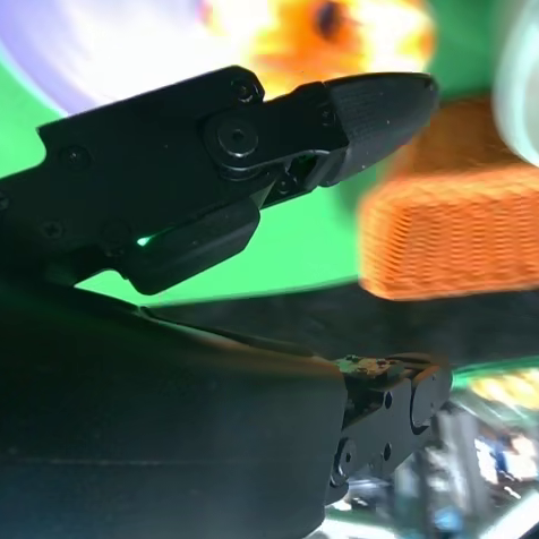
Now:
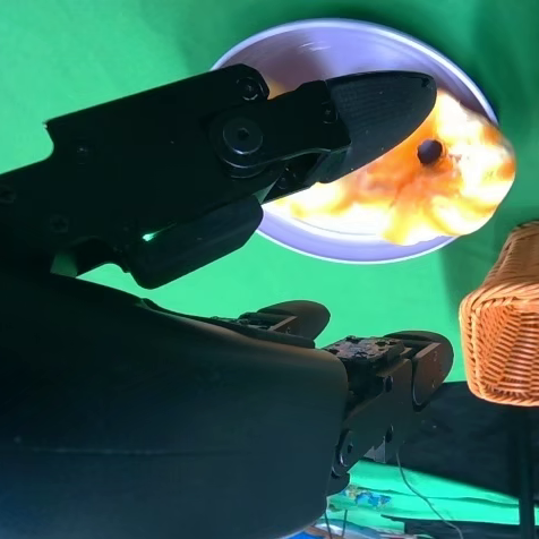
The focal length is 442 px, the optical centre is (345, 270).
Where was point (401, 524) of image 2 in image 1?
hidden
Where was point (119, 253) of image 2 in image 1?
on the gripper
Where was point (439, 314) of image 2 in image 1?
[330, 216]
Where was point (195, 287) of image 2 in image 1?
hidden
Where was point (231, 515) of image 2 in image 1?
on the gripper
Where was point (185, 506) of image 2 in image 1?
on the gripper
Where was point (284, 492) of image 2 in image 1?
on the gripper
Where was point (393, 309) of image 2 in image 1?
[279, 216]
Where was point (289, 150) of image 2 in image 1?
on the gripper
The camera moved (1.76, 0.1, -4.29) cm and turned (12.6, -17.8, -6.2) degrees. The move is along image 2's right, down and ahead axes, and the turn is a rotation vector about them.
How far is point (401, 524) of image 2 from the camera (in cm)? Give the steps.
Same point in image 1: hidden, so can't triangulate
Depth ~ 121.4 cm
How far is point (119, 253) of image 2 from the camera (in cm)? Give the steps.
Same point in image 1: it moves with the camera, so can't triangulate
Depth ~ 7.0 cm
